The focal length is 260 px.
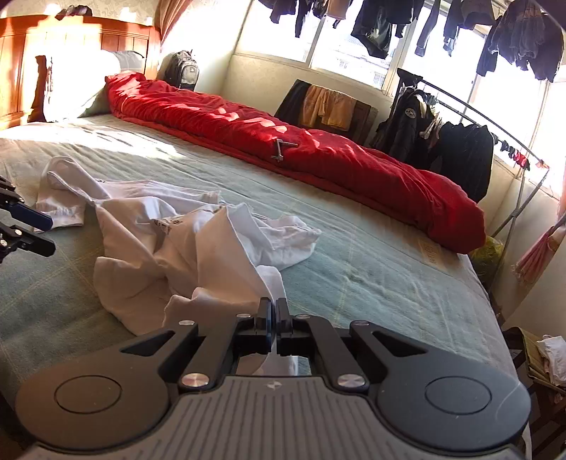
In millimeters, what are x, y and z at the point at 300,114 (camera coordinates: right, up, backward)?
(194, 926, -1738)

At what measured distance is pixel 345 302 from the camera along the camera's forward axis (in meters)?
0.373

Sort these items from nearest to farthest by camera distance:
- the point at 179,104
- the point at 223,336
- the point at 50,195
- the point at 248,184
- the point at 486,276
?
the point at 223,336, the point at 50,195, the point at 248,184, the point at 179,104, the point at 486,276

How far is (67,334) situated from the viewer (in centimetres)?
19.6

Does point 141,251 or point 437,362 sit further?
point 141,251

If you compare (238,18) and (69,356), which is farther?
(238,18)

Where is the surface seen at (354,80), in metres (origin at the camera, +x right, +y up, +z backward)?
(0.747, 1.495, -2.006)

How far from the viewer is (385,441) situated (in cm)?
3.5

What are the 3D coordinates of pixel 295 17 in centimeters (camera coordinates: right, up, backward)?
(21.0, 212.2, -179.9)

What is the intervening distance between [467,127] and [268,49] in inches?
77.65

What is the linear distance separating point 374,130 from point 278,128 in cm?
119.8

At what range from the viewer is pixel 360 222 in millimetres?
657

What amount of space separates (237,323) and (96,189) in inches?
17.73

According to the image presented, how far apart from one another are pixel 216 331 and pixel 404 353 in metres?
0.062

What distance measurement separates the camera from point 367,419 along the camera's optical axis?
4.1 cm

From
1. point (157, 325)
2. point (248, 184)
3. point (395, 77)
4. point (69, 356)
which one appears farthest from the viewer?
point (395, 77)

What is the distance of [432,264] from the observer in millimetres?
597

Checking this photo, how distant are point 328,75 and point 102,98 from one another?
1.938 m

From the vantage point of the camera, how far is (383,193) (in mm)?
756

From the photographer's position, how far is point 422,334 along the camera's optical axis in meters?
0.360

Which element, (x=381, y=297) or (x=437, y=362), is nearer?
(x=437, y=362)

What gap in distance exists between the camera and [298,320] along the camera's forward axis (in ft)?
0.340
